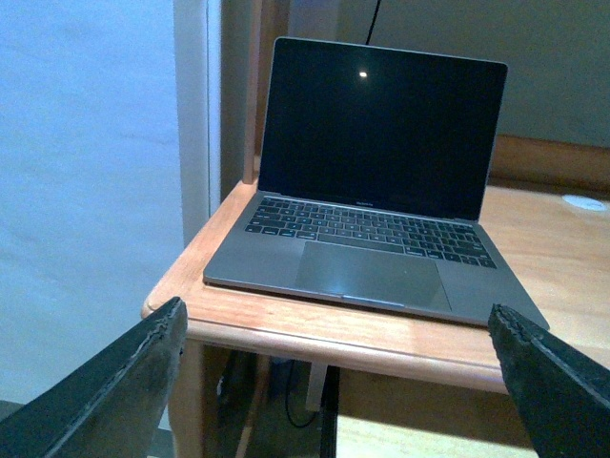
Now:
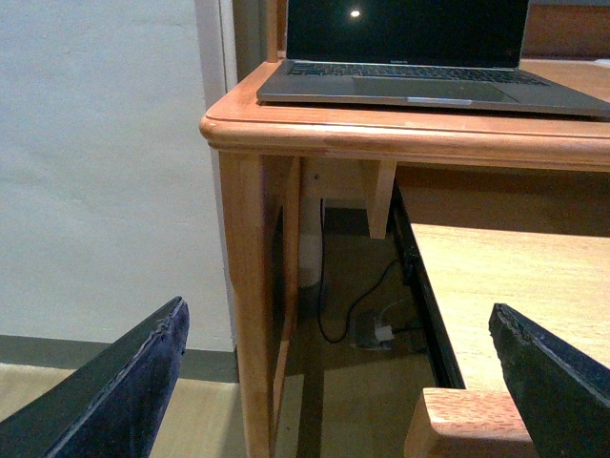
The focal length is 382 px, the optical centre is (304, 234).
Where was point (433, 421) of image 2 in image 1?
out of view
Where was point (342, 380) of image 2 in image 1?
out of view
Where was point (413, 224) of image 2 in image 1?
[340, 418]
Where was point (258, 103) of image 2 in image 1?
[204, 282]
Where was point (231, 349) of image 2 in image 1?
hidden
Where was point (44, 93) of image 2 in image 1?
[31, 186]
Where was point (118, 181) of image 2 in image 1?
[93, 268]
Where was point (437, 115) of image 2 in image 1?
[369, 318]
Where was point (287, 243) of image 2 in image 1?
hidden
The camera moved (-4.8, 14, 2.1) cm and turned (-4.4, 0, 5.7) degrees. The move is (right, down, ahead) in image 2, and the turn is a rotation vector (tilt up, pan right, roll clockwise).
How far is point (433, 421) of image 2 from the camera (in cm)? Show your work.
Match in image 1: out of view, so can't triangulate
Depth by eye ≈ 15.2 cm
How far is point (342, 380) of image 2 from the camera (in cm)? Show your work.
Match in image 1: out of view, so can't triangulate
Depth by eye ≈ 98.0 cm
